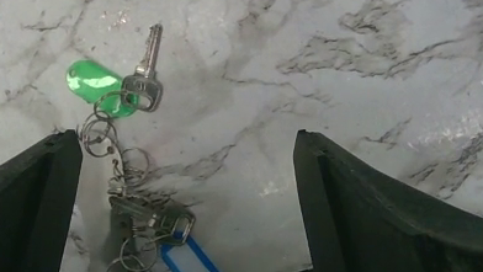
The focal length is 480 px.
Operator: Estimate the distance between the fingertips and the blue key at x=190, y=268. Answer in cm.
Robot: Approx. 17.3cm
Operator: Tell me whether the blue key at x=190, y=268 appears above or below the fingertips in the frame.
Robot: Below
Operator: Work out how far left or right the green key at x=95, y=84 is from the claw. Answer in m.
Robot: 0.060m left
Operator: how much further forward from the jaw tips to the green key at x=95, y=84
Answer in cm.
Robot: Approx. 11.2cm
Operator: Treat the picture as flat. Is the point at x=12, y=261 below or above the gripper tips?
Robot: Below
